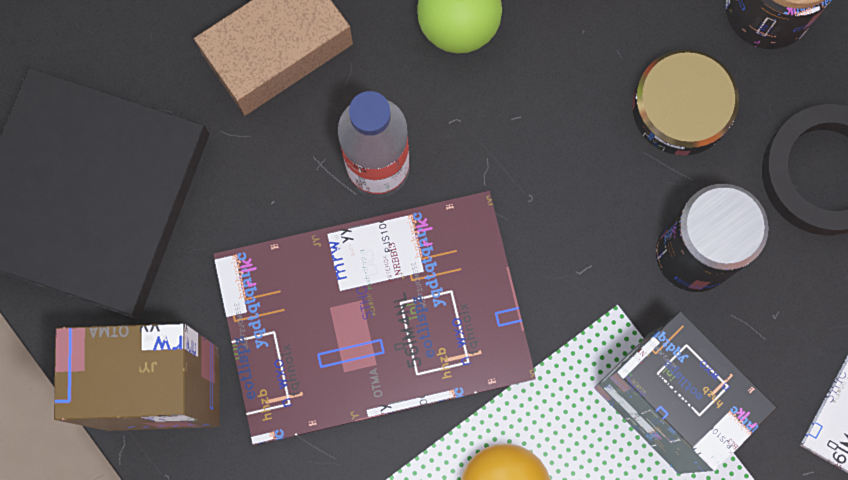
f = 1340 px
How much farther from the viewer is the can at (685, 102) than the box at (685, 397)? approximately 15 cm
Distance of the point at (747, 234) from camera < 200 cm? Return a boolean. true
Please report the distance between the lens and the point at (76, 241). approximately 110 cm
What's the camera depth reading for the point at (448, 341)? approximately 110 cm
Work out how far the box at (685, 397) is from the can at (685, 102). approximately 28 cm
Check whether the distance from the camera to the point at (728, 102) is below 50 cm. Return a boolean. false
